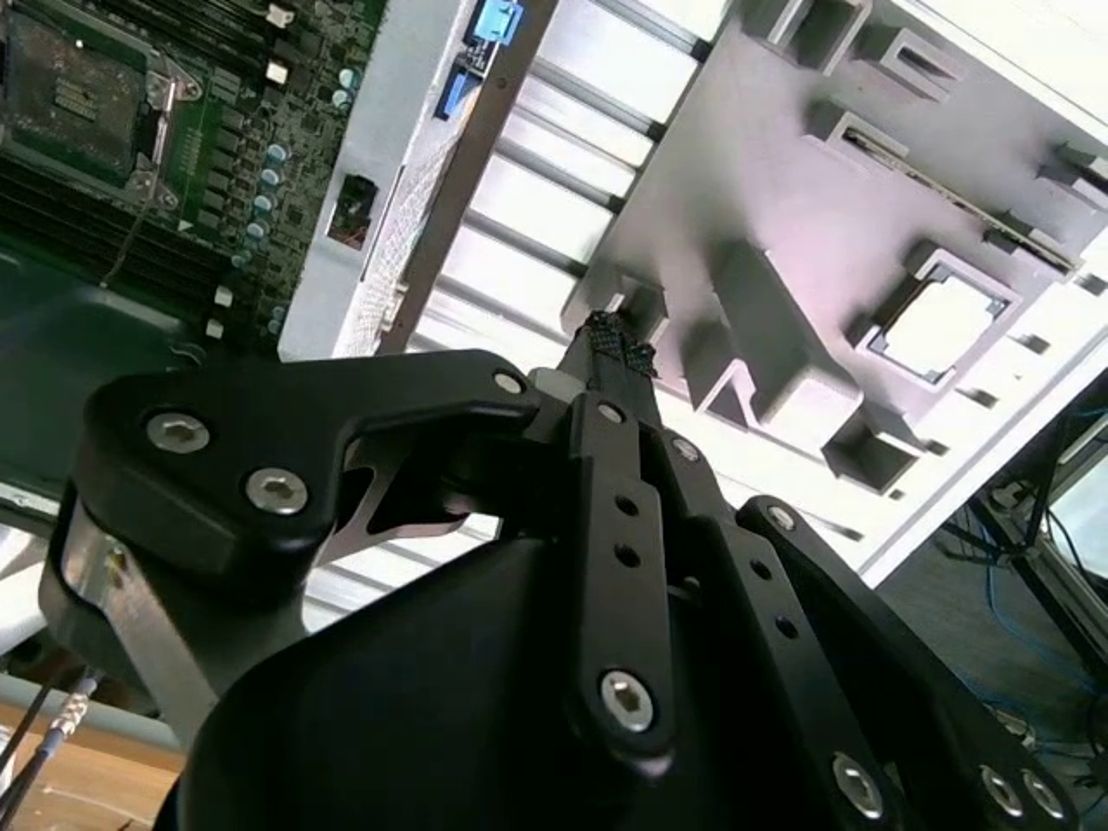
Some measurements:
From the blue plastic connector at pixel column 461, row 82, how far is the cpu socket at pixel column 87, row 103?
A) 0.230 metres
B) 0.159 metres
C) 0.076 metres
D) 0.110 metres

A)

